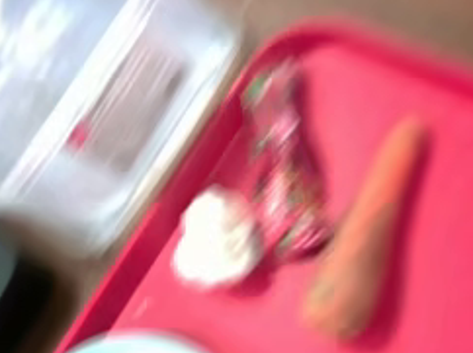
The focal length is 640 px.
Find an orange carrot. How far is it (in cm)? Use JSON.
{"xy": [344, 293], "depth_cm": 31.6}
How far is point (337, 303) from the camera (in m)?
0.32
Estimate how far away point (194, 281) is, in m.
0.38
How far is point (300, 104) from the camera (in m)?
0.40
